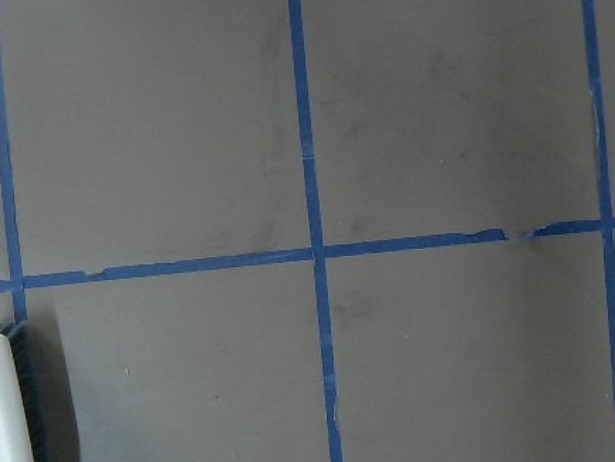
Seen from the camera, the spot at pixel (x=239, y=336) lies at a depth of 53.3 cm.
The spot at pixel (x=276, y=314) appears at a camera distance of 53.5 cm.
Measured point to point, the spot at pixel (x=276, y=314) and the spot at pixel (x=369, y=205) are 11.8 cm apart.
Along the camera's viewing axis, the spot at pixel (x=369, y=205) is 54.0 cm out.
Measured from the camera, the spot at pixel (x=558, y=162) is 55.2 cm away.
The range from the camera to the spot at pixel (x=134, y=323) is 52.6 cm.
